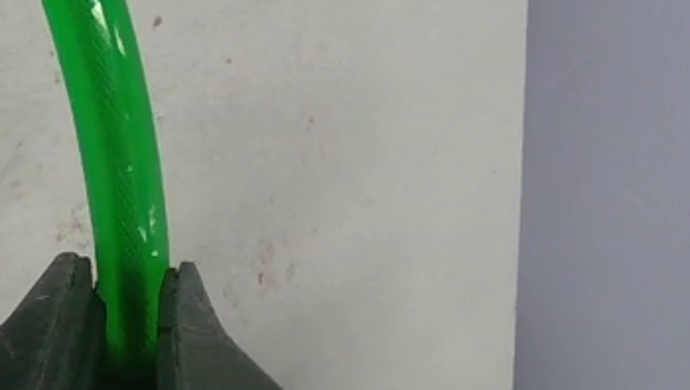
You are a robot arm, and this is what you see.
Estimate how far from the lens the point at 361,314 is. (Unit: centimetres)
46.3 centimetres
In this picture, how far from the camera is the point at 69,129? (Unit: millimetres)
287 millimetres
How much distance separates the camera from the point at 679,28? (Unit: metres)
0.566 metres
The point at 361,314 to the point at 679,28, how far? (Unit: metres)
0.271 metres
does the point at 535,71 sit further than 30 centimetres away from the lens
yes
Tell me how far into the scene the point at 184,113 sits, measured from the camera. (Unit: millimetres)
332 millimetres
